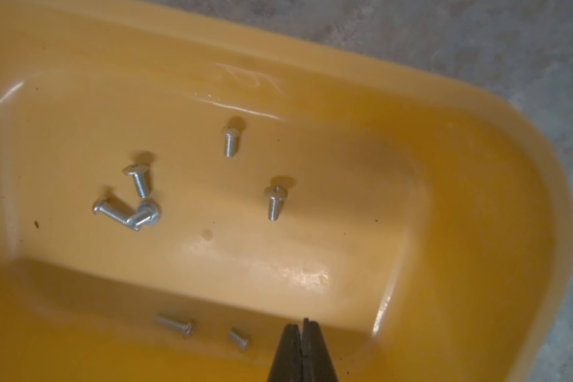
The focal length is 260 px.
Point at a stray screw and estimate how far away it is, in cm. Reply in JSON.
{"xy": [184, 327], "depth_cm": 15.9}
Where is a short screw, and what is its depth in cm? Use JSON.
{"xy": [230, 131], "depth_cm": 12.6}
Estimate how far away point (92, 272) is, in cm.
15.3
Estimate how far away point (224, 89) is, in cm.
12.0
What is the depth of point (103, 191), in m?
0.140
